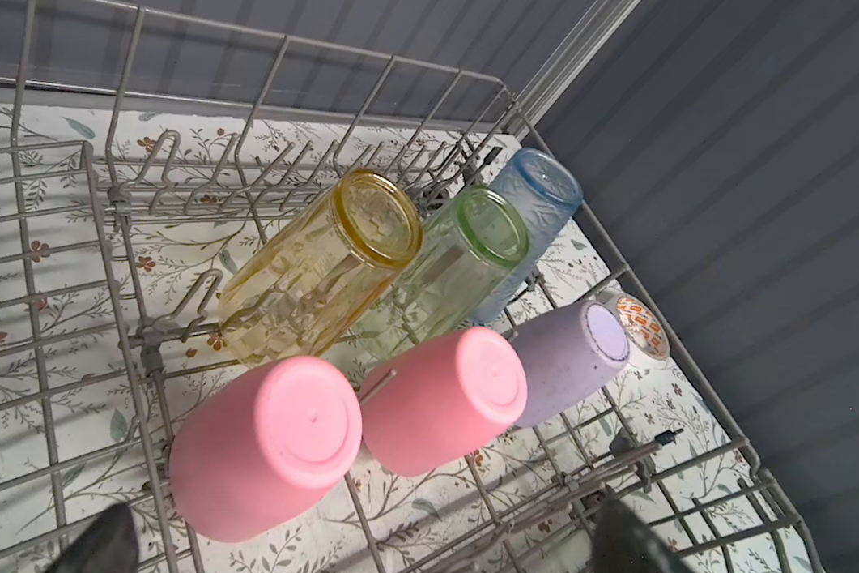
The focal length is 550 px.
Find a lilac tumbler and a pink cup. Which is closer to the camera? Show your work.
Lilac tumbler: pixel (571, 344), depth ≈ 41.5 cm
Pink cup: pixel (263, 448), depth ≈ 24.5 cm
Compare the depths: 24.5 < 41.5
Answer: pink cup
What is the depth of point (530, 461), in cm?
51.0
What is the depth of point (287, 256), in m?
0.33
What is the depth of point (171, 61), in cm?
55.5
